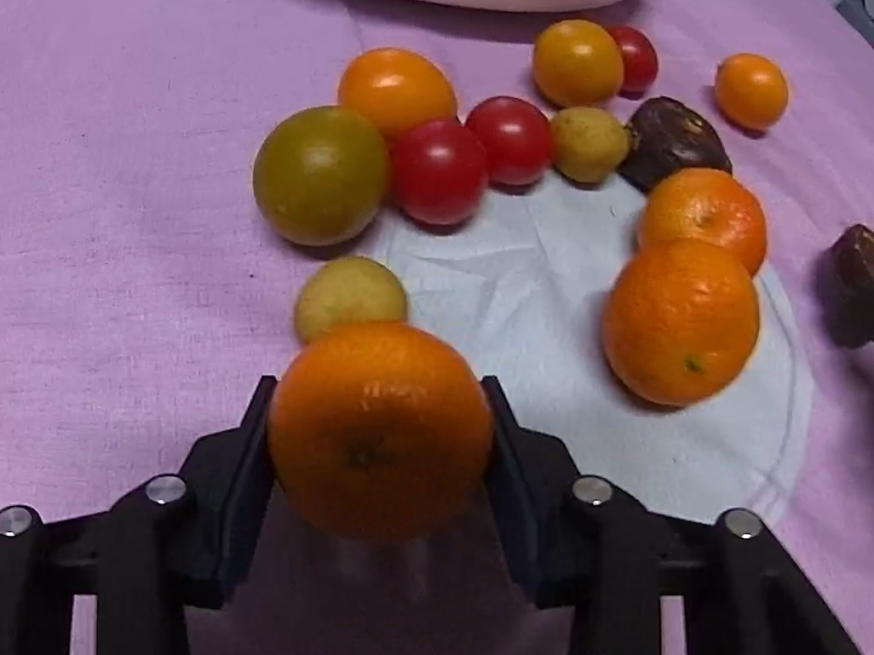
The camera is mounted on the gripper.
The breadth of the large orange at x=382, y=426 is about 4 cm.
